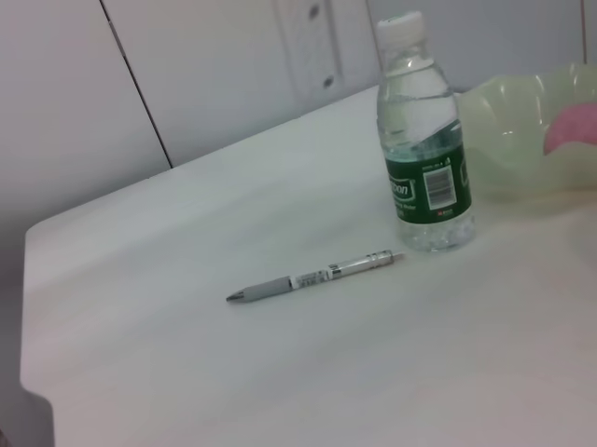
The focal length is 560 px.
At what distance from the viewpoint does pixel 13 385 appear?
867 millimetres

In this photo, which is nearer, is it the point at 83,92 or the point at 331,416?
the point at 331,416

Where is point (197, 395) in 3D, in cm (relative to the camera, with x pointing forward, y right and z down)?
(37.6, -7.1, 11.3)

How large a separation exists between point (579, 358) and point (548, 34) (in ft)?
1.371

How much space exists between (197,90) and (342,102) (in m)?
0.230

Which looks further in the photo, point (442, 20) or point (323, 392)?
point (442, 20)

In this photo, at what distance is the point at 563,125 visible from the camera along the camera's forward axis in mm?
471

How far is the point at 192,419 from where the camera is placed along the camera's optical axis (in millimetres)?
356

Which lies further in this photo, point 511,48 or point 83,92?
point 83,92

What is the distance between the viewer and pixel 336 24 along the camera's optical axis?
0.886 meters

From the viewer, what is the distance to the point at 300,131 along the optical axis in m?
0.833

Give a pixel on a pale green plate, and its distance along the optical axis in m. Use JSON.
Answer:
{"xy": [522, 126], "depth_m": 0.592}

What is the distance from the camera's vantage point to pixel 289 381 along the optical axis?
36.3 cm

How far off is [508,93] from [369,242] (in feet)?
0.796

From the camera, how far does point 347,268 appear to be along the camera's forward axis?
45.1 centimetres

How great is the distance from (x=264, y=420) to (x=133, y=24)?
0.623m

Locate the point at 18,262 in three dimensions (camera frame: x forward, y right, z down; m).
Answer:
(0.810, -0.407, 0.053)

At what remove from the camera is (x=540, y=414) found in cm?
29.0
